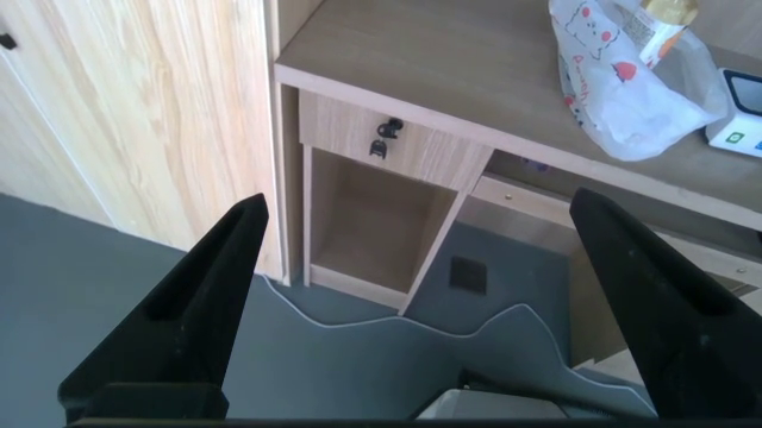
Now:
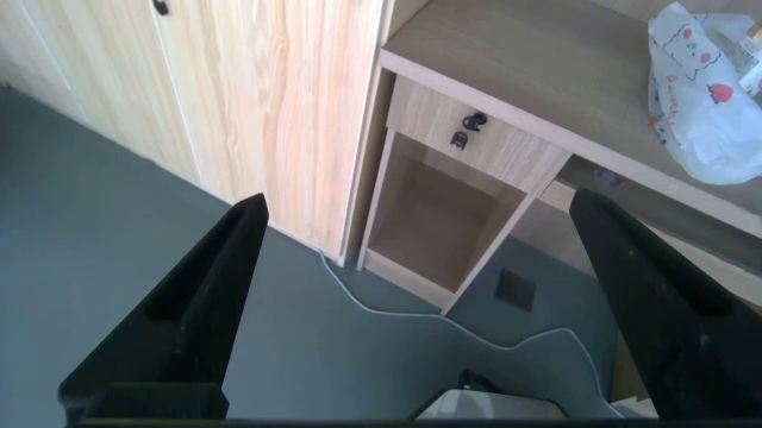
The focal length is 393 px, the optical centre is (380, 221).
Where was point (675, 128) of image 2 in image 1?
[589, 110]
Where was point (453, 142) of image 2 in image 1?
[372, 151]
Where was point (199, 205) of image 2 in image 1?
[119, 247]
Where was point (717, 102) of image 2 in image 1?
[623, 81]
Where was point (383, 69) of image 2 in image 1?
[283, 85]
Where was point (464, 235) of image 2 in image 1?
[409, 231]
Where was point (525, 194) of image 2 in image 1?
[456, 192]
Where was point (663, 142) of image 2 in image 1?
[580, 123]
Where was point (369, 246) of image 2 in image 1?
[312, 262]
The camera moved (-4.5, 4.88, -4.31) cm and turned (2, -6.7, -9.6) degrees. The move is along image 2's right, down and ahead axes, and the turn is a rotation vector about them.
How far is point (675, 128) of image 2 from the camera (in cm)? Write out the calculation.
In image 1: (589, 110)
Lens distortion: small
Corrected for the turn = (589, 110) rotated by (-2, 6.7, 9.6) degrees = (666, 160)
Disparity in y = 160 − 128 = 32 px
Pixels from centre = 160 − 221 = -61 px
Depth = (focal length × move down − pixels from centre × move ahead) ÷ disparity = (393 × 4.88 − (-61) × (-4.31)) ÷ 32 = (1917.84 − 262.91) ÷ 32 = 1654.93 ÷ 32 = 51.7 cm
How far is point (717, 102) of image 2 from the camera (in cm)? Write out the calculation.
In image 1: (623, 81)
Lens distortion: small
Corrected for the turn = (623, 81) rotated by (-2, 6.7, 9.6) degrees = (710, 134)
Disparity in y = 134 − 102 = 32 px
Pixels from centre = 134 − 221 = -87 px
Depth = (focal length × move down − pixels from centre × move ahead) ÷ disparity = (393 × 4.88 − (-87) × (-4.31)) ÷ 32 = (1917.84 − 374.97) ÷ 32 = 1542.87 ÷ 32 = 48.2 cm
